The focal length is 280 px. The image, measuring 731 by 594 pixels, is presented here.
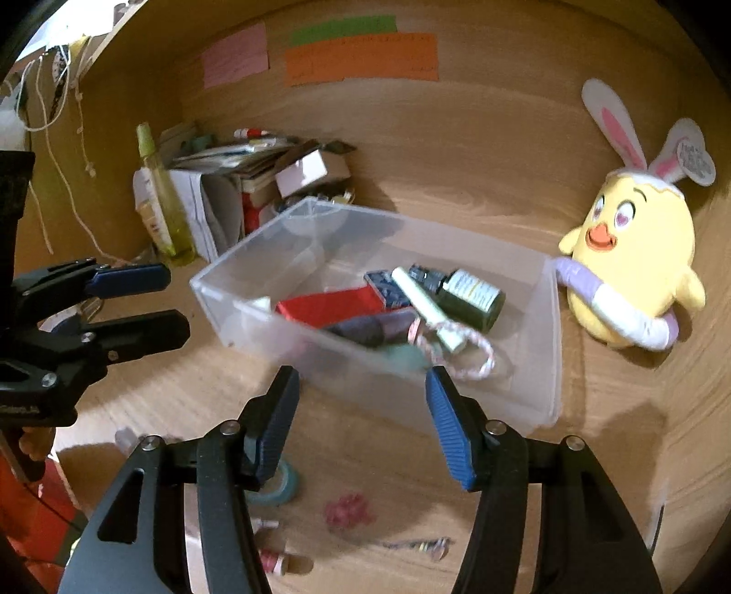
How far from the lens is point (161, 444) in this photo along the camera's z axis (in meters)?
0.062

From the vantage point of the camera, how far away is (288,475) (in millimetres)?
146

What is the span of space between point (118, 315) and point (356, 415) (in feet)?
1.147

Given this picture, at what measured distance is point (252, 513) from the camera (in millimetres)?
138

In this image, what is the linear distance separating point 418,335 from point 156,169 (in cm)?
37.0

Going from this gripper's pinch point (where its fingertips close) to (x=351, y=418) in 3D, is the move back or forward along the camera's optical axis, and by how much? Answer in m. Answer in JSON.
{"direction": "forward", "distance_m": 0.063}

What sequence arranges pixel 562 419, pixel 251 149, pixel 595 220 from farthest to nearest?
1. pixel 251 149
2. pixel 595 220
3. pixel 562 419

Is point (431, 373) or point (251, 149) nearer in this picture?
point (431, 373)

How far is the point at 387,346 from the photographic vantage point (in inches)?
8.49

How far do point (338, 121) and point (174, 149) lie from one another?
0.921 ft

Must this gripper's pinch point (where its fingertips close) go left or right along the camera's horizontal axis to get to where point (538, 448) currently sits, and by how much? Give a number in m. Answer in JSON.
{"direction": "right", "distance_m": 0.055}

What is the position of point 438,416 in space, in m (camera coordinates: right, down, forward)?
(0.030, 0.042, 0.097)

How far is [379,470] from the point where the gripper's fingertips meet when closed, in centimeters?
8.1

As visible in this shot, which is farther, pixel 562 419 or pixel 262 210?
pixel 262 210

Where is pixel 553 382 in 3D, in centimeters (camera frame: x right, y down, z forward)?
(10.3, 4.2, 12.1)

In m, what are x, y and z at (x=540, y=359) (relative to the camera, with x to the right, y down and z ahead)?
(0.120, 0.037, 0.157)

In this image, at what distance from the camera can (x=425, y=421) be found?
0.163 meters

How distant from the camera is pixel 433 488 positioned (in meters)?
0.150

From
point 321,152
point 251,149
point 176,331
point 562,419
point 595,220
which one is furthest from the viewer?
point 321,152

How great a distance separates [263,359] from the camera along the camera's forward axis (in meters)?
0.234

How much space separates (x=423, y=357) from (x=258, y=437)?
0.519 feet

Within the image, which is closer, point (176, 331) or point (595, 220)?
point (176, 331)

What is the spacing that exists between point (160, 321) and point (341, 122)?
0.337 metres

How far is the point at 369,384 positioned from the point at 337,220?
18.9 cm

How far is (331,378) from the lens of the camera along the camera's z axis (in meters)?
0.185

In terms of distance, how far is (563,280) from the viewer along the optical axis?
0.210 m

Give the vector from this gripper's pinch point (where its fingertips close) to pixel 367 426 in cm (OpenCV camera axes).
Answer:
(0.4, 5.0, 5.8)
